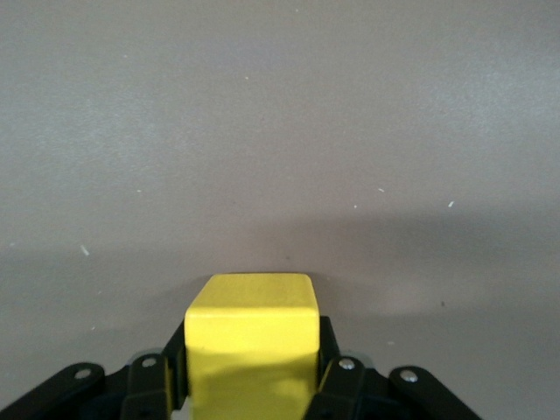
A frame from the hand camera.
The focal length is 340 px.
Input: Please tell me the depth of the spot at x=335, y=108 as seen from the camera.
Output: Measured from the camera, the spot at x=335, y=108 is 6.6 inches away.
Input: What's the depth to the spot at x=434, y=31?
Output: The range from the camera to the spot at x=434, y=31 is 6.4 inches.
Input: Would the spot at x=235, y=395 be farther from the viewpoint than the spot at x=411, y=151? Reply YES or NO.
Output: NO.
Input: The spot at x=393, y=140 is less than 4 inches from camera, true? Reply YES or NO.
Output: NO.
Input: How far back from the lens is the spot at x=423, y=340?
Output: The depth of the spot at x=423, y=340 is 7.1 inches.
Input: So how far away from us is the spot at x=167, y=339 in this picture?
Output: The range from the camera to the spot at x=167, y=339 is 7.2 inches.
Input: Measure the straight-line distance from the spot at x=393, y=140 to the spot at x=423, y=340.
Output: The estimated distance from the spot at x=423, y=340 to the spot at x=393, y=140 is 4.2 inches.
